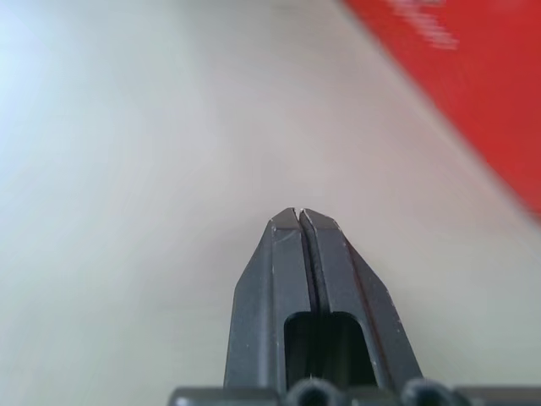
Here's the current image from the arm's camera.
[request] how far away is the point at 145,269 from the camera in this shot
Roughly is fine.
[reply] ~88mm
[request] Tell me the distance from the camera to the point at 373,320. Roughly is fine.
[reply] ~63mm
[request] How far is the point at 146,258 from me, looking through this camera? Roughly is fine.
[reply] ~90mm
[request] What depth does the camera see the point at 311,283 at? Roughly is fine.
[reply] ~69mm
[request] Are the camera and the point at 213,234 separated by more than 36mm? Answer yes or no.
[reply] yes
